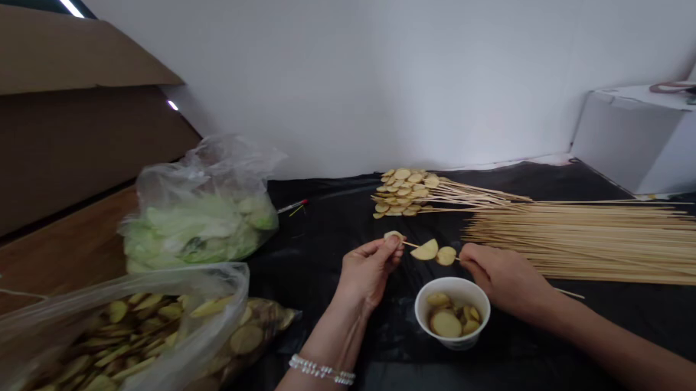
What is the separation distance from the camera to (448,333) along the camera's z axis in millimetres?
247

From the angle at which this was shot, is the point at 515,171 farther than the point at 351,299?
Yes

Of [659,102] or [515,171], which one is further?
[515,171]

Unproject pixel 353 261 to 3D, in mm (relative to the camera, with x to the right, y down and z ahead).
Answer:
(10, 112, 333)

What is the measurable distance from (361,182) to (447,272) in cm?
40.6

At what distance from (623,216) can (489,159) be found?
13.91 inches

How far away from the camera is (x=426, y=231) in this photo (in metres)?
0.438

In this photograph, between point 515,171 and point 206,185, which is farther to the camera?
point 515,171

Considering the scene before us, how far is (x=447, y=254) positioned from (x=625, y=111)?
489 millimetres

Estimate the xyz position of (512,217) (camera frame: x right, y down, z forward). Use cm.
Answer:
(28.9, 5.6, 37.4)

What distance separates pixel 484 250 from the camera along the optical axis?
9.93 inches

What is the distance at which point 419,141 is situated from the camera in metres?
0.610

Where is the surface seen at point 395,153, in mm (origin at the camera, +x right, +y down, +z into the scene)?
(128, -152, 638)

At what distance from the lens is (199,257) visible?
441 mm

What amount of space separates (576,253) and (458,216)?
0.662 ft

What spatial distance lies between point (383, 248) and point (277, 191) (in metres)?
0.466

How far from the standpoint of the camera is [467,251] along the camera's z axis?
0.886ft

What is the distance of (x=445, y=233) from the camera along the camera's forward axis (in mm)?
415

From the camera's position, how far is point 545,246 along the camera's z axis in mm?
310

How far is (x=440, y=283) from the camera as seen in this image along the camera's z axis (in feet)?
0.851

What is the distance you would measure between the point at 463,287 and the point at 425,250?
0.075m
